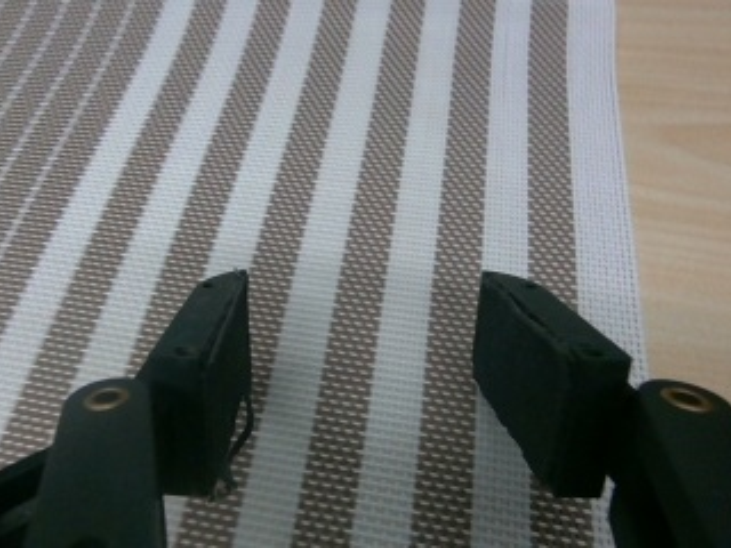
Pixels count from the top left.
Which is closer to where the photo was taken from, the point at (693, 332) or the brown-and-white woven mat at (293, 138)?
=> The point at (693, 332).
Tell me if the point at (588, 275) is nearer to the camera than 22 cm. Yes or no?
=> Yes.
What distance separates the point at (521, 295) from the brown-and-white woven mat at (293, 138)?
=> 9 cm.
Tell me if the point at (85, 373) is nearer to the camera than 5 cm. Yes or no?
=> No.
